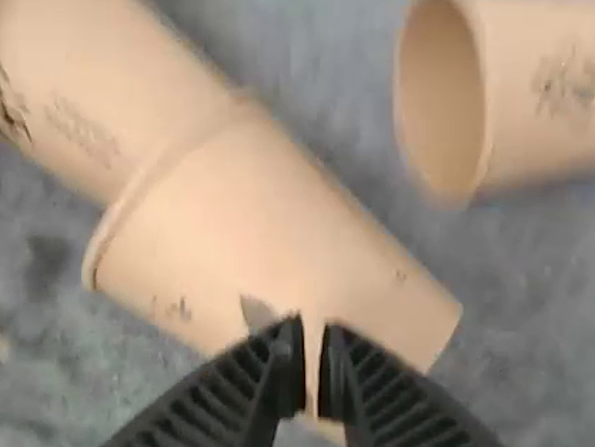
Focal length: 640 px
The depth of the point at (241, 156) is 6.1 in.
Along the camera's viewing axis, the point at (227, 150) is 6.1 in out.
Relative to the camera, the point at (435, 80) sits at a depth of 8.9 in.
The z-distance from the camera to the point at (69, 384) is 8.3 in.
